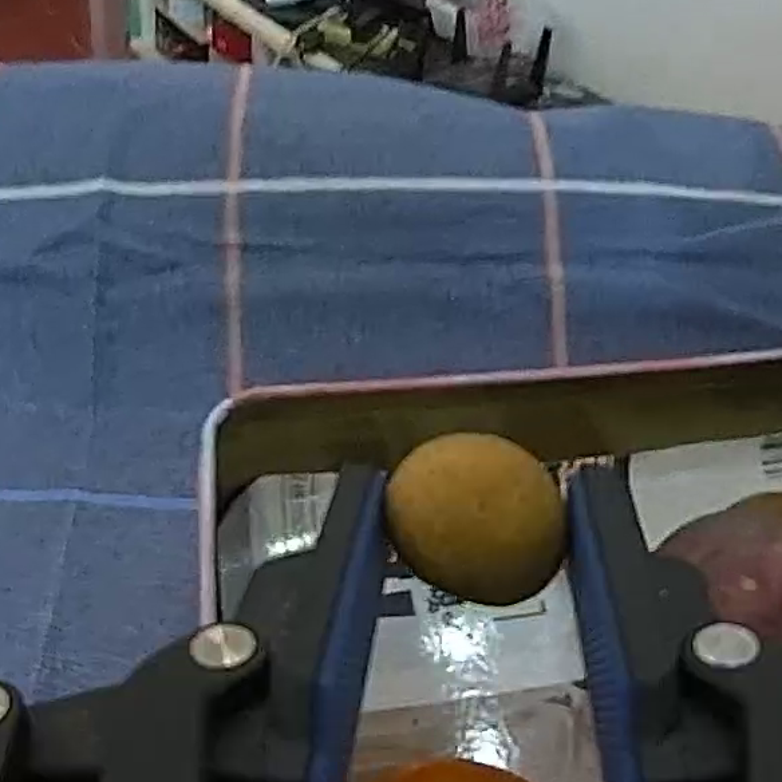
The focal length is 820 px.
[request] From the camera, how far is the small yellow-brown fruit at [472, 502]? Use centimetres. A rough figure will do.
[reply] 11 centimetres
